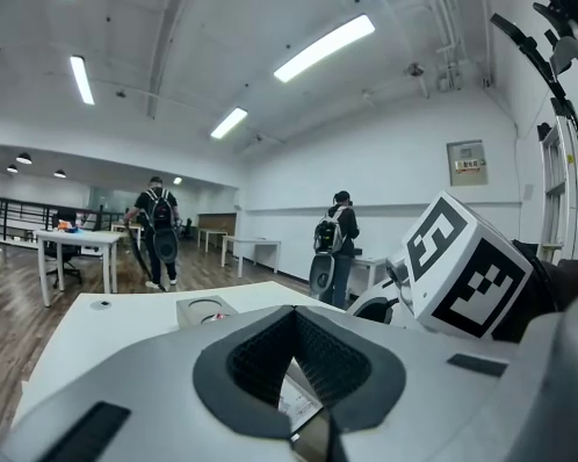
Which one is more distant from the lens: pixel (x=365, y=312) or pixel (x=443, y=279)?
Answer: pixel (x=365, y=312)
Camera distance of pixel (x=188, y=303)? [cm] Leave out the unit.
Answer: 37.7
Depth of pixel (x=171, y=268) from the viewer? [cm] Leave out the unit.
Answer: 231.8
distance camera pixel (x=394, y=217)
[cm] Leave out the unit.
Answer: 214.3
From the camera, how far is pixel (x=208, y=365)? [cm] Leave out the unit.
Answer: 6.0
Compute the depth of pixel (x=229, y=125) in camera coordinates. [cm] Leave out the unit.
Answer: 267.2
